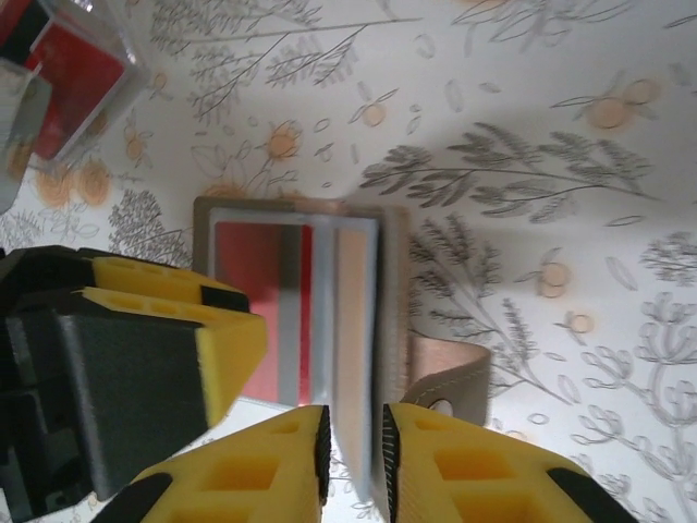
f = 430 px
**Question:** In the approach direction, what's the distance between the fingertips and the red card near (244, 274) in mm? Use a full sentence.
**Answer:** For the fingertips to be even with the red card near (244, 274), the arm must advance 114 millimetres.

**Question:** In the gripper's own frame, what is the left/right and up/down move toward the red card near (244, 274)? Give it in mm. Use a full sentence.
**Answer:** To line the gripper up with the red card near (244, 274) in its own frame, it should move 52 millimetres left and 21 millimetres down.

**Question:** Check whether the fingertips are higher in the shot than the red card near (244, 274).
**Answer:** No.

